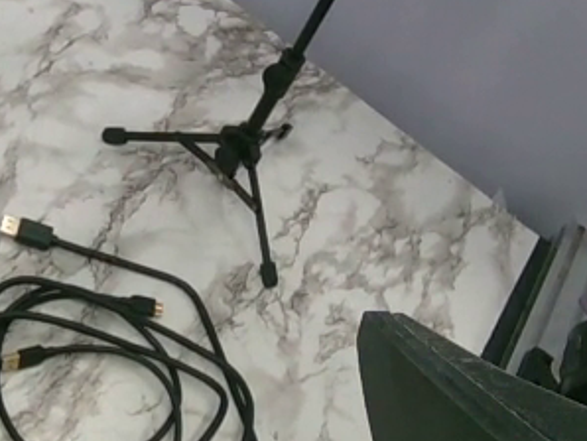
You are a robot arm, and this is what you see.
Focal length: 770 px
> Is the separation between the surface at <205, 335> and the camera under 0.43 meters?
No.
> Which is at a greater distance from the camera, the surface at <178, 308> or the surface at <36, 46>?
Between the surface at <178, 308> and the surface at <36, 46>, the more distant from the lens is the surface at <36, 46>.
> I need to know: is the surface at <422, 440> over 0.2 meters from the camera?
No.
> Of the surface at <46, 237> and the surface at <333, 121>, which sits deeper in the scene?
Comparing the surface at <333, 121> and the surface at <46, 237>, the more distant object is the surface at <333, 121>.
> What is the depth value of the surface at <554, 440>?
From where the picture was taken, the surface at <554, 440> is about 0.089 meters away.
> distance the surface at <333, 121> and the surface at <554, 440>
The distance of the surface at <333, 121> from the surface at <554, 440> is about 0.761 meters.
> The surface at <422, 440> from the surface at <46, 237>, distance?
The distance separating the surface at <422, 440> and the surface at <46, 237> is roughly 0.501 meters.
